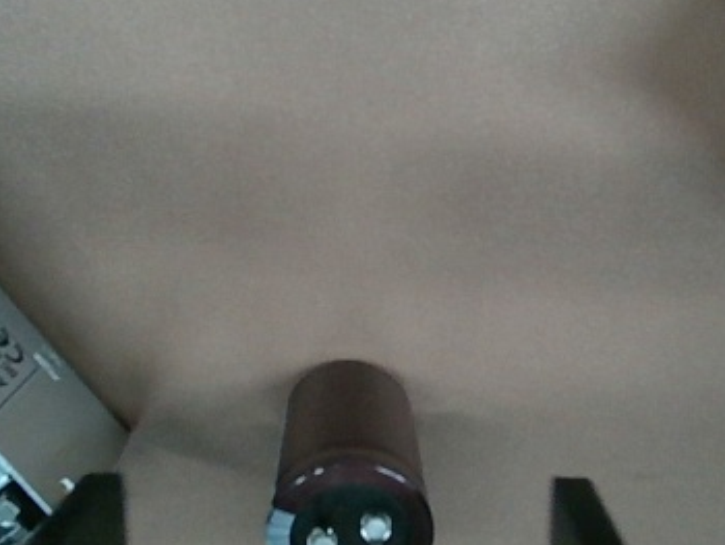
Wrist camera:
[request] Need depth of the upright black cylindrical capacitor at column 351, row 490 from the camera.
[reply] 142 millimeters.
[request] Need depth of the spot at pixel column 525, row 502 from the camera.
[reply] 195 millimeters.
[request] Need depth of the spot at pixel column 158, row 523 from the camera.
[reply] 195 millimeters.
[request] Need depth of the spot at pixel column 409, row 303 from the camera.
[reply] 181 millimeters.
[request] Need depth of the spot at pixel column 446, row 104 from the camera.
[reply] 168 millimeters.
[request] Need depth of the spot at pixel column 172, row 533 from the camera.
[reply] 196 millimeters.
